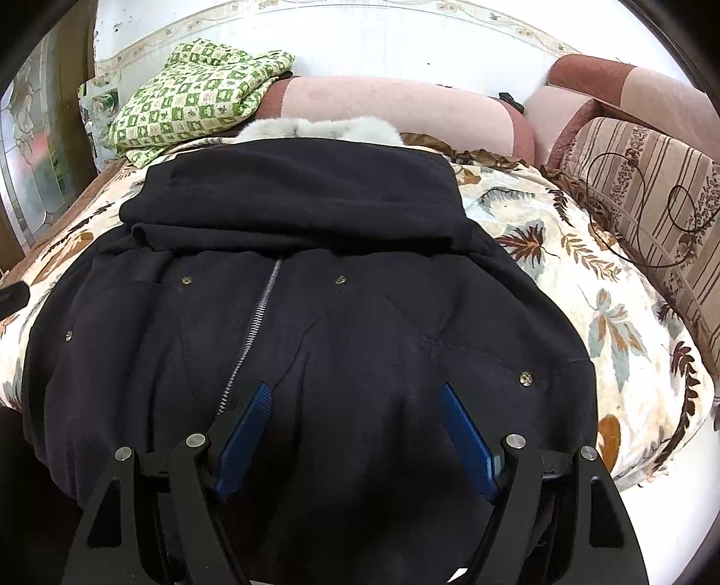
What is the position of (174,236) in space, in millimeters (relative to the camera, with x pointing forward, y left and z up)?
(230, 184, 75)

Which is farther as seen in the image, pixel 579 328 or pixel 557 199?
pixel 557 199

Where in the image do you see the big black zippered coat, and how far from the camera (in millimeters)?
(314, 324), 179 millimeters

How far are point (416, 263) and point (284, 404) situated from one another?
15.9 cm

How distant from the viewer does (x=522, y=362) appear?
0.15 m

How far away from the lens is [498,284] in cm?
20.4

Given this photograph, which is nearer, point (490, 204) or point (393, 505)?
point (393, 505)

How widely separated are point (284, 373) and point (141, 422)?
98 millimetres

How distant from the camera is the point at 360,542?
95 millimetres

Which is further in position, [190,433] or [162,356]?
[162,356]

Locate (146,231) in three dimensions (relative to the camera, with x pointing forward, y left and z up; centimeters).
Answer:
(22.5, 22.4, 8.4)

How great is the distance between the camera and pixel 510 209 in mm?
402

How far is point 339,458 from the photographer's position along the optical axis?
123mm

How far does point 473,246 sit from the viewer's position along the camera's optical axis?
0.25 m

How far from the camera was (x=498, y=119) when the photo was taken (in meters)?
0.55

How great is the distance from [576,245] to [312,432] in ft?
1.61

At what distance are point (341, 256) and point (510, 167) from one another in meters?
0.61

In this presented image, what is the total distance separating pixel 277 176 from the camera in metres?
0.24
